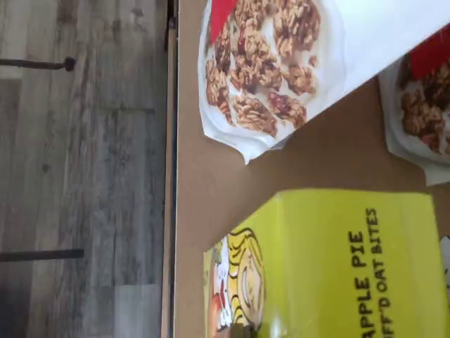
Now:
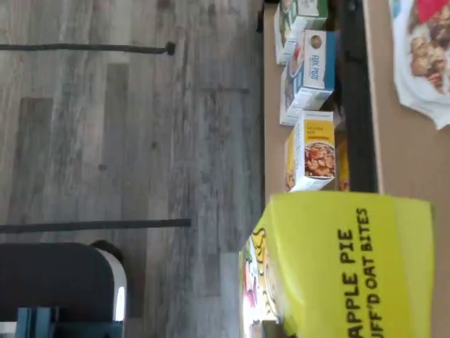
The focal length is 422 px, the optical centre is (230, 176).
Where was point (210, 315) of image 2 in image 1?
out of view
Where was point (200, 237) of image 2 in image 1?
[93, 269]
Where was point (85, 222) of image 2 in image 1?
out of view
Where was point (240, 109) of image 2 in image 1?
[144, 130]
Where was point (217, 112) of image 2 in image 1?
[119, 132]
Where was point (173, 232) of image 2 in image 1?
[62, 264]
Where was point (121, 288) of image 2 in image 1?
out of view
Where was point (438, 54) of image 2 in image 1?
[222, 80]
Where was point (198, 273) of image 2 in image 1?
[90, 309]
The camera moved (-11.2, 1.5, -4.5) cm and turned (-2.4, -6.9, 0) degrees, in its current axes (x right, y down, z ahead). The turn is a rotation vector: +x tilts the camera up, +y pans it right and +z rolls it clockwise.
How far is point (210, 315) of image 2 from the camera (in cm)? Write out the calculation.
Match in image 1: out of view, so can't triangulate
Depth ≈ 96.4 cm
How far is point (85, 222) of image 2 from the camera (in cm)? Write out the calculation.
Match in image 1: out of view, so can't triangulate
Depth ≈ 100.5 cm
